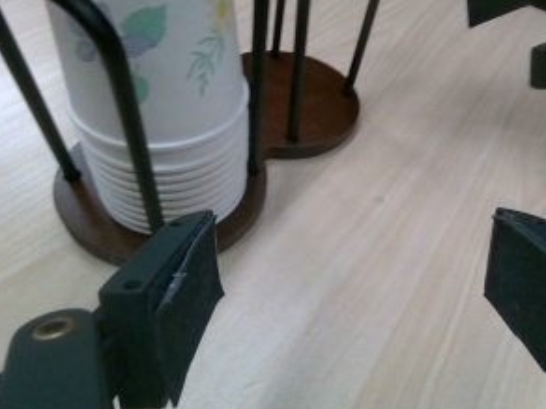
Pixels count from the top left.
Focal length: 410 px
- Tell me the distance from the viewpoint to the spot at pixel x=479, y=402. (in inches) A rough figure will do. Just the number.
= 6
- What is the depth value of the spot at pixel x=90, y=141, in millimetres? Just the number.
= 166
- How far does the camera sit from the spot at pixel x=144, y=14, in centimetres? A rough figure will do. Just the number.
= 12
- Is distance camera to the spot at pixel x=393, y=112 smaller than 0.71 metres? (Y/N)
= Y.
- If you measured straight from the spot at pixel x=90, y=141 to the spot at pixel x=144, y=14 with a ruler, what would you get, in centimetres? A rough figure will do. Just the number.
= 6
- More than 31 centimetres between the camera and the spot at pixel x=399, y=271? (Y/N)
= N.
